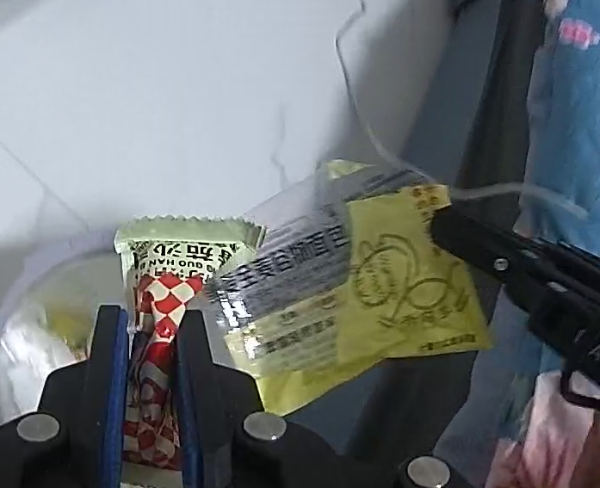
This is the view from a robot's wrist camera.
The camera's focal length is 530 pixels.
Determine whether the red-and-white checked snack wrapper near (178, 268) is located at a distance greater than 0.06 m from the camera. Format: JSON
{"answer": true}
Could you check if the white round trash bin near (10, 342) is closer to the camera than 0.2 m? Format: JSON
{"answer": false}
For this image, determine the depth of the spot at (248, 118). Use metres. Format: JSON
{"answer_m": 0.75}
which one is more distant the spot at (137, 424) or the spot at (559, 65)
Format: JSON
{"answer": "spot at (559, 65)"}
